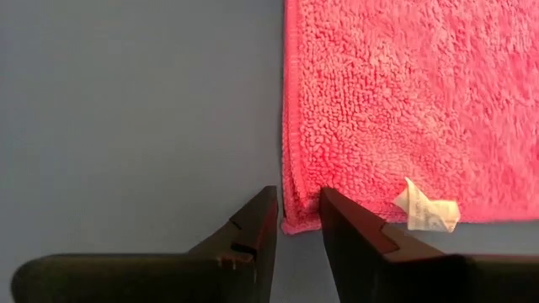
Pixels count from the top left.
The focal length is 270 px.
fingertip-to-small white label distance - 0.056 metres.
